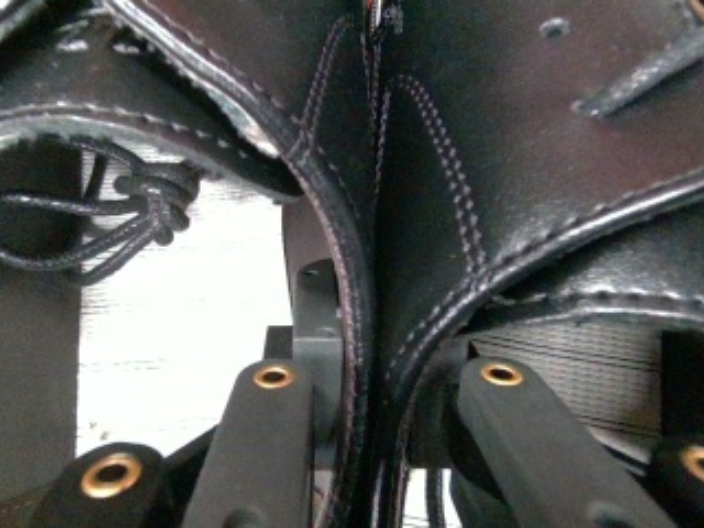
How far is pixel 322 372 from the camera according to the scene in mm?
80

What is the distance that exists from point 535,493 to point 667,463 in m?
0.018

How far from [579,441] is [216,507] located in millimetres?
44

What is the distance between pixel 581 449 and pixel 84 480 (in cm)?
5.9

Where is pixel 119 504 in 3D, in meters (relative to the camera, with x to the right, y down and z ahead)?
(-0.025, 0.026, 0.050)

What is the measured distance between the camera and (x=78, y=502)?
5.0 centimetres

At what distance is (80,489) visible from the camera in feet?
0.169

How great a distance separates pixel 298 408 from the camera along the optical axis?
66mm

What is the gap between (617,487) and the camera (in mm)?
53

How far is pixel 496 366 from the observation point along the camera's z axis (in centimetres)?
7.7

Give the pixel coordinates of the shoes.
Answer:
(535,166)

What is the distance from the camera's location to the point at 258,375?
7.3 cm

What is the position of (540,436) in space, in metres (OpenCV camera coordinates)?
(0.023, 0.022, 0.061)

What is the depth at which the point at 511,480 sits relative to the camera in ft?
0.188
